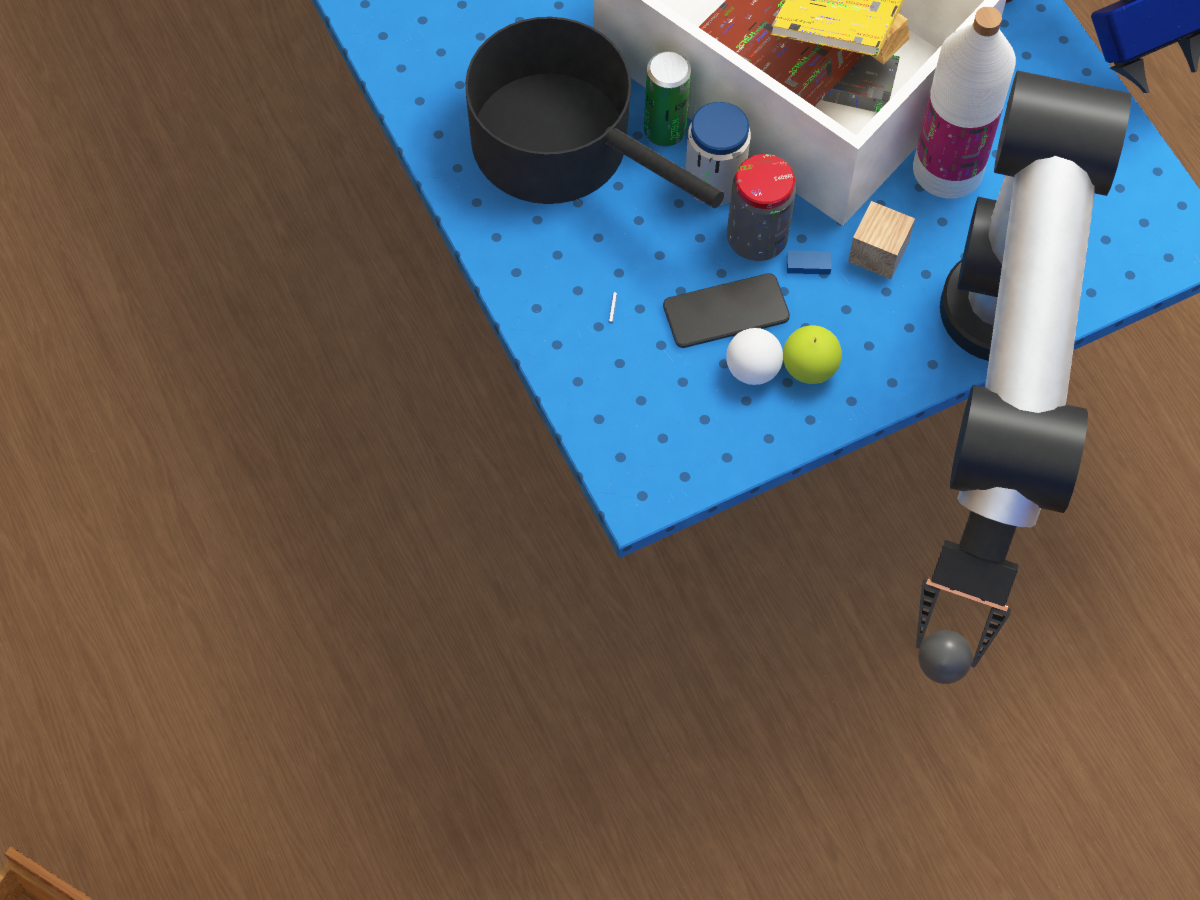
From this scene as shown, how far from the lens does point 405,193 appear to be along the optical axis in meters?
3.68

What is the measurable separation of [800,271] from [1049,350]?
0.53 m

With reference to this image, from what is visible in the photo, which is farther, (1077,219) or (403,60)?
(403,60)

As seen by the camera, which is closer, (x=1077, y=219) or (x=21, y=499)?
(x=1077, y=219)

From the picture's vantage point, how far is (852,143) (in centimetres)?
277.1

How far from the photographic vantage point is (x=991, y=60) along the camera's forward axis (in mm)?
2711

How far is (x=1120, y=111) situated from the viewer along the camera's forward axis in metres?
2.42

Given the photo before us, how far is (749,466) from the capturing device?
2773mm

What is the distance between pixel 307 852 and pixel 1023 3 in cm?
146.8

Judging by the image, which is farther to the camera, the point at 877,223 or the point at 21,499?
the point at 21,499

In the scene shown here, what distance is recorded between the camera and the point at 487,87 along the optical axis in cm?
296.8

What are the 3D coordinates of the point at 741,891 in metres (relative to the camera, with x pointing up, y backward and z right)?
(-0.593, -3.199, 0.190)

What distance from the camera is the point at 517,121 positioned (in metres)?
2.98

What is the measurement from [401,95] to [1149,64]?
4.585 feet

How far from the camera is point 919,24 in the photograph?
9.921 feet

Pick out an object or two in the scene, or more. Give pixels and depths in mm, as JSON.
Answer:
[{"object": "block", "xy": [808, 262], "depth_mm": 2881}, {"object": "box", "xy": [866, 84], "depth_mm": 2974}]

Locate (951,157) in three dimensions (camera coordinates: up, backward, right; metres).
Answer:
(0.351, -2.860, 0.422)

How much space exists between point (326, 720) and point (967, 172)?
3.813ft
